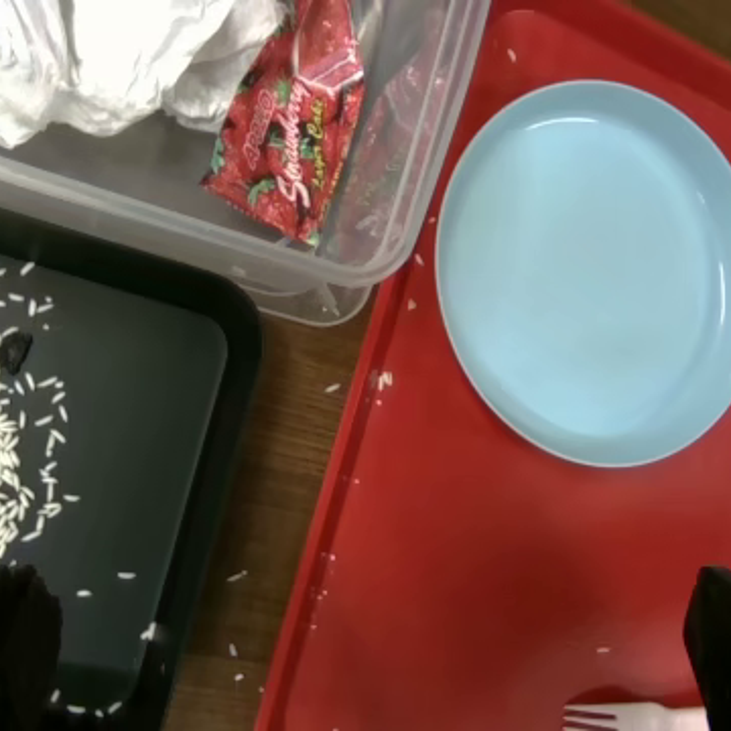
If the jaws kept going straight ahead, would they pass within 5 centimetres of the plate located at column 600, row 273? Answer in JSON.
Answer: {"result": false}
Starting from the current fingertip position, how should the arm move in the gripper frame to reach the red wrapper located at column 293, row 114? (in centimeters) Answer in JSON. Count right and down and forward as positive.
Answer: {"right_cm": -3.3, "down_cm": -4.7, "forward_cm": 22.1}
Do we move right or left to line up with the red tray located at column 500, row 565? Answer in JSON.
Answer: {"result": "right"}
